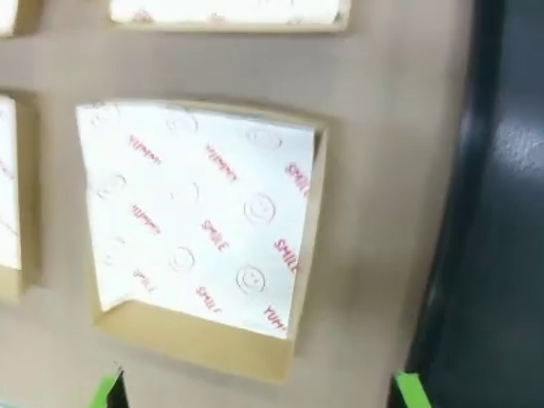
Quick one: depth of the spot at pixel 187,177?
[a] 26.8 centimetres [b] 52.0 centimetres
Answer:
a
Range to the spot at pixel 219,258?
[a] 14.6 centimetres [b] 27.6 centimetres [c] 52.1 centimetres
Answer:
b
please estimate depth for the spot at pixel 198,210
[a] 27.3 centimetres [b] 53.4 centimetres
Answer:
a
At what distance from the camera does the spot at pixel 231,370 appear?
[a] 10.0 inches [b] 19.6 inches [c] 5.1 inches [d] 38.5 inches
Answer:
a
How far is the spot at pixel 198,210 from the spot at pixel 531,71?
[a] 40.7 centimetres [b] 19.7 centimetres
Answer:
b
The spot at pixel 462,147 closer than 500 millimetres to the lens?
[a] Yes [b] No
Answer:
a
